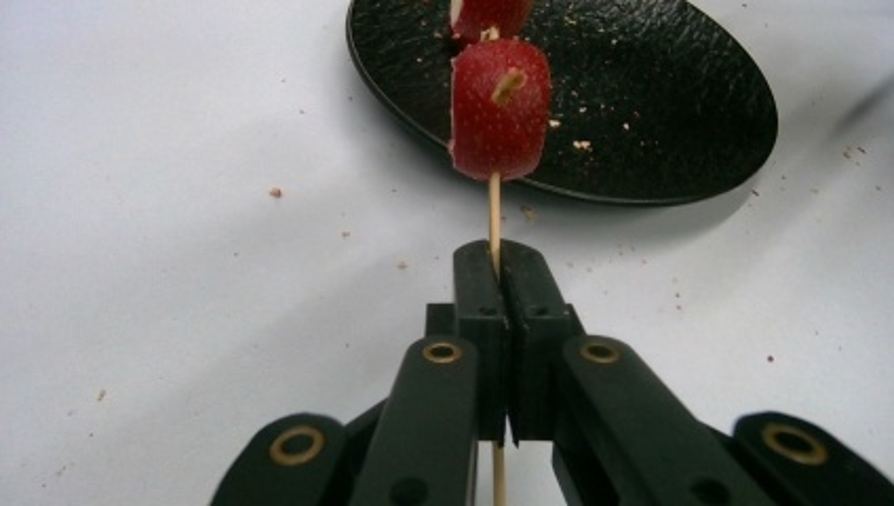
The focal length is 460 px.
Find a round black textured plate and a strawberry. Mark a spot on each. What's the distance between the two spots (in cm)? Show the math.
Round black textured plate: pixel (663, 133), depth ~ 21.0 cm
Strawberry: pixel (500, 68), depth ~ 8.3 cm
Difference across the image ~ 9.2 cm
Depth difference = 21.0 - 8.3 = 12.7 cm
Straight-line distance = sqrt(difference across the image**2 + depth difference**2) = sqrt(9.2**2 + 12.7**2) = 15.7 cm
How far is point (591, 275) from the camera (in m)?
0.172
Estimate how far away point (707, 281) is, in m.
0.178
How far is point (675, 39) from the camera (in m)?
0.254
